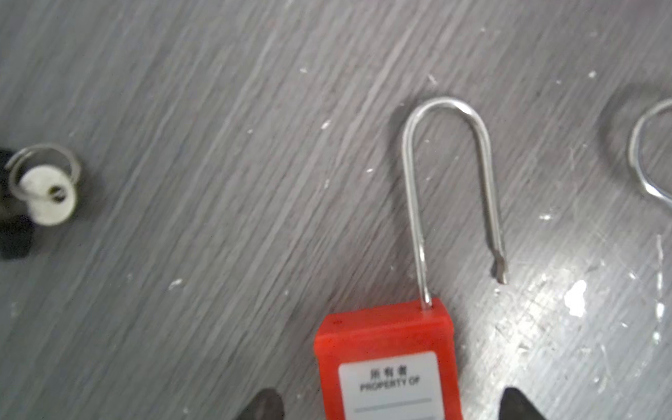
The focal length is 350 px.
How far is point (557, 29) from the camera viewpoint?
0.101 metres

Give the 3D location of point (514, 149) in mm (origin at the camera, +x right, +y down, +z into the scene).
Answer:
(58, -18, 105)

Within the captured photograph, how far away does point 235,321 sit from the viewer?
120 mm

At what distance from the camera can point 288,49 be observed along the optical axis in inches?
4.47

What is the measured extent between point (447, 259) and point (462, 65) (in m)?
0.058

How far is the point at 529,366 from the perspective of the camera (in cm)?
10.7

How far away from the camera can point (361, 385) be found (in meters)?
0.095

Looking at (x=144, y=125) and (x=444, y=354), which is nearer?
(x=444, y=354)

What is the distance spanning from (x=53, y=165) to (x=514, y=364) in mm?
161

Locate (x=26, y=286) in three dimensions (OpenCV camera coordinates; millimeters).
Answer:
(-99, 23, 129)

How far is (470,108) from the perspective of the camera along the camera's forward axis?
0.104 m

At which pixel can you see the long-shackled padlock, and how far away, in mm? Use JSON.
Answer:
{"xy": [392, 326], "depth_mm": 95}

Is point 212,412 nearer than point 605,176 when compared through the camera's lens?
No

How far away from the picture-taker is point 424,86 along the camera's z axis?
108 mm

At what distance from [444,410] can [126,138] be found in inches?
4.91

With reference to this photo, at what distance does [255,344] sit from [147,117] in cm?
7.7

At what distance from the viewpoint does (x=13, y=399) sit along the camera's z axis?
132 millimetres

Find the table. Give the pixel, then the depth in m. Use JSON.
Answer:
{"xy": [147, 346], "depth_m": 0.125}
